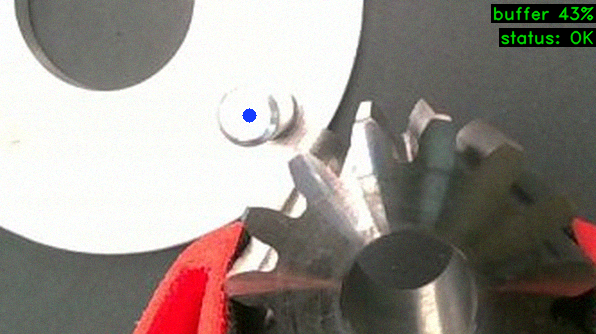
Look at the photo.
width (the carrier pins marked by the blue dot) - 0.013 meters
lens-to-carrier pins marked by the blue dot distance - 0.151 meters
